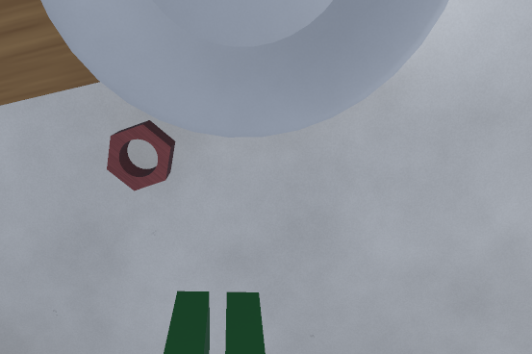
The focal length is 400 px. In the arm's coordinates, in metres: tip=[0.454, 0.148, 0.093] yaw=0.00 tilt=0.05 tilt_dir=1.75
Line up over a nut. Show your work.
Nut: at (131, 170)
Where the gripper would land: (224, 228)
Gap right in the image ≈ -0.041 m
Gap up in the image ≈ 0.031 m
Image right, in the arm's axes = (cos(yaw), sin(yaw)) = (cos(0.00), sin(0.00)) = (1.000, 0.000)
Image up, in the arm's axes = (-sin(yaw), cos(yaw)) = (0.000, 1.000)
Move = gap right · image right + gap up · image up = -0.041 · (1.000, 0.000) + 0.031 · (0.000, 1.000) = (-0.041, 0.031) m
Goal = tip + move = (0.454, 0.148) + (-0.041, 0.031) = (0.413, 0.179) m
Length of the move = √((-0.041)² + 0.031²) = 0.051 m
Lined up to begin with (within 0.02 m)? 0.051 ≥ 0.02, so no
